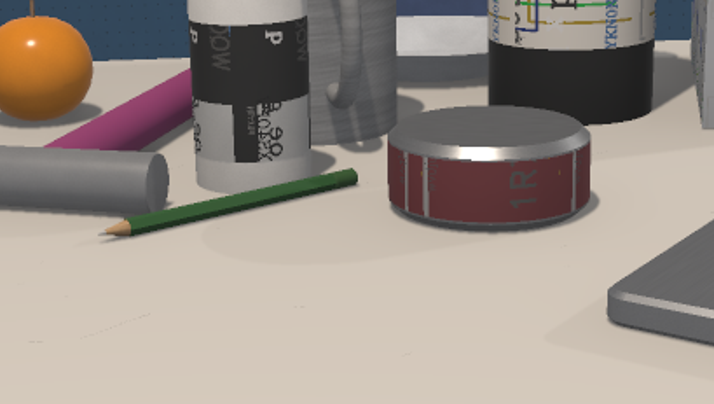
Euclidean the bottle seen at 248,53–the can seen at 489,167 ... 12.4 cm
the surface at 170,123 depth ... 74.3 cm
viewer distance to the surface at 521,219 ... 58.4 cm
depth reading for the bottle seen at 248,53 ... 62.9 cm
the hammer seen at 70,161 distance from lens ... 61.6 cm
